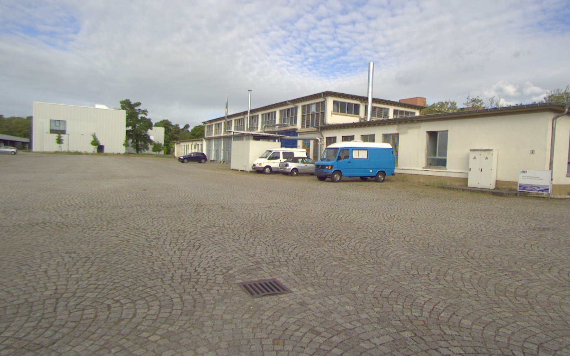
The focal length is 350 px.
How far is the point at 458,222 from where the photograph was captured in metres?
8.94

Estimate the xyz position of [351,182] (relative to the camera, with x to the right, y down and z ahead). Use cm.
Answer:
(353, 21, 1850)

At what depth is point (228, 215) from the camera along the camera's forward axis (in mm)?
8372

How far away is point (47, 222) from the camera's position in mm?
6906

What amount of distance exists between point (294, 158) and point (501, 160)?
1321cm

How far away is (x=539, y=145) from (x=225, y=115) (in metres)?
46.3

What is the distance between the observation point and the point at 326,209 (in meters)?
9.91

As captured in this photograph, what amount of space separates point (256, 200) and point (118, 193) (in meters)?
4.12

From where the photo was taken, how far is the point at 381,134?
2608 cm

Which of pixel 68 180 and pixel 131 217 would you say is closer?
pixel 131 217

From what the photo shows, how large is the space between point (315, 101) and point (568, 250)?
29.6 meters

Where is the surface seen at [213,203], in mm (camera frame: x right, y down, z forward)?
(-1999, 700, 9830)

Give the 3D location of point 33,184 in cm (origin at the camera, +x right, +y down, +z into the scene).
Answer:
(-868, 20, 1204)

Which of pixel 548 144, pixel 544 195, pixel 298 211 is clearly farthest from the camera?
pixel 548 144

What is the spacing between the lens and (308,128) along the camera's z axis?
116 feet

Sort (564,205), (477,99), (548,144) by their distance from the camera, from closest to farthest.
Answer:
(564,205), (548,144), (477,99)

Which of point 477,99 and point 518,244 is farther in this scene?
point 477,99

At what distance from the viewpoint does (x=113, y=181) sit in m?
13.9

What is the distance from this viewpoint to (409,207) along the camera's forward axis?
10.9 m

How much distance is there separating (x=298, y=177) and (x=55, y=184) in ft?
40.9

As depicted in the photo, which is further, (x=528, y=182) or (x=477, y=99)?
(x=477, y=99)

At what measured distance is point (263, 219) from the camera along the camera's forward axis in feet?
27.0

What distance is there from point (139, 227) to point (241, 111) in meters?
44.5
